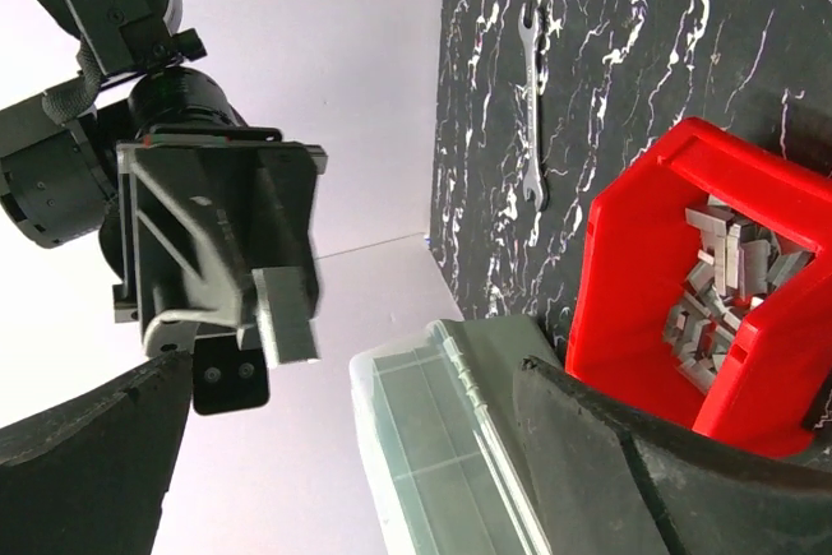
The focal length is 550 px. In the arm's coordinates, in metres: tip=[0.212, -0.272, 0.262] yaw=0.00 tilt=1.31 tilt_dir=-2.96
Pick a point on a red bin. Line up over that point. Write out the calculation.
Red bin: pixel (822, 310)
Going straight down, the gripper lands: right of the image
Gap right in the image ~ 0.002 m
Gap up in the image ~ -0.067 m
Image right, in the arm's axes = (cos(yaw), sin(yaw)) = (cos(0.00), sin(0.00)) = (1.000, 0.000)
Image up, in the arm's axes = (-sin(yaw), cos(yaw)) = (0.000, 1.000)
Move = gap right * image right + gap up * image up = 0.002 * (1.000, 0.000) + (-0.067) * (0.000, 1.000) = (0.002, -0.067) m
New position = tip + move = (0.212, -0.272) + (0.002, -0.067) = (0.214, -0.339) m
Distance to move = sqrt(0.002**2 + (-0.067)**2) = 0.067 m
Already lined up (within 0.02 m)? 0.067 >= 0.02, so no
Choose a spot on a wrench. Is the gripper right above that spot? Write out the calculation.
Wrench: pixel (530, 15)
Going straight down, the gripper lands: right of the image
Gap right in the image ~ -0.337 m
Gap up in the image ~ -0.154 m
Image right, in the arm's axes = (cos(yaw), sin(yaw)) = (cos(0.00), sin(0.00)) = (1.000, 0.000)
Image up, in the arm's axes = (-sin(yaw), cos(yaw)) = (0.000, 1.000)
Move = gap right * image right + gap up * image up = -0.337 * (1.000, 0.000) + (-0.154) * (0.000, 1.000) = (-0.337, -0.154) m
New position = tip + move = (0.212, -0.272) + (-0.337, -0.154) = (-0.125, -0.426) m
Distance to move = sqrt((-0.337)**2 + (-0.154)**2) = 0.371 m
Lined up (within 0.02 m)? 0.371 >= 0.02, so no
